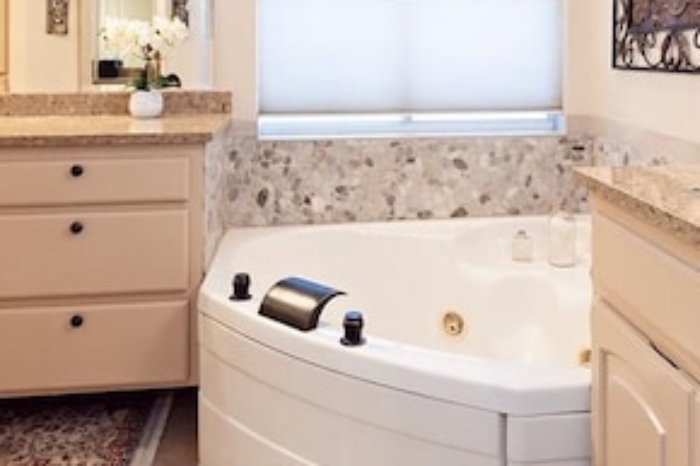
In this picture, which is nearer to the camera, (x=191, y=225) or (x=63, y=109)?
(x=191, y=225)

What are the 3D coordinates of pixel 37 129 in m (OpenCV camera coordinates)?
(-0.92, -0.32, 2.89)

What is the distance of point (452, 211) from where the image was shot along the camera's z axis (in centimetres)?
342

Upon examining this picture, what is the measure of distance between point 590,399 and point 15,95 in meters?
2.40

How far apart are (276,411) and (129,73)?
1598 millimetres

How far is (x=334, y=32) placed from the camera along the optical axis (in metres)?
3.43

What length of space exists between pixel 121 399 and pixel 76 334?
437 millimetres

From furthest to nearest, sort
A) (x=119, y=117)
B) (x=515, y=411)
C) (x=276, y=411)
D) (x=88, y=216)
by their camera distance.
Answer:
(x=119, y=117)
(x=88, y=216)
(x=276, y=411)
(x=515, y=411)

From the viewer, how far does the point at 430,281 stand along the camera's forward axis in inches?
121

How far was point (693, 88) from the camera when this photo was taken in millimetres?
2447

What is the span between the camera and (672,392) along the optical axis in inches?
50.9

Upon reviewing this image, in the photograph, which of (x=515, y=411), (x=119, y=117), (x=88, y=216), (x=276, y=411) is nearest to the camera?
(x=515, y=411)

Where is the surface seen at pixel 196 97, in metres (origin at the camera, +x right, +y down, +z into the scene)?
(-0.54, -0.49, 3.37)

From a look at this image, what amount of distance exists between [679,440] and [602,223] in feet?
1.61

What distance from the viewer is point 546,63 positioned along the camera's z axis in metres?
3.44

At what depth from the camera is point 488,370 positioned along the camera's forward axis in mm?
1820

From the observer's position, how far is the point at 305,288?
2.26 metres

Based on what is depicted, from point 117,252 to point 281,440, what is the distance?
90 centimetres

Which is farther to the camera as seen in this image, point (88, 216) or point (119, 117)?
point (119, 117)

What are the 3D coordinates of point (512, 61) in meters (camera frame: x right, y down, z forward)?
(0.63, -0.66, 3.44)

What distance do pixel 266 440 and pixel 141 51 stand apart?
156 centimetres

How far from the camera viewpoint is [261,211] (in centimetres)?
342
